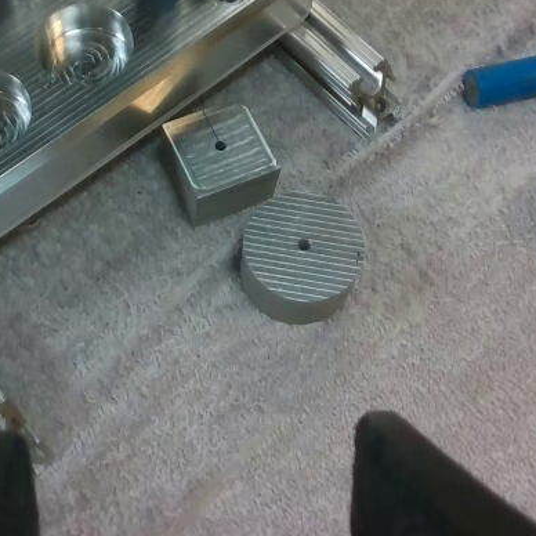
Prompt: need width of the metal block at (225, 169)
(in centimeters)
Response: ~4.3 centimeters

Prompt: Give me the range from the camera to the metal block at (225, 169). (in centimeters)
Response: ~35.6 centimeters

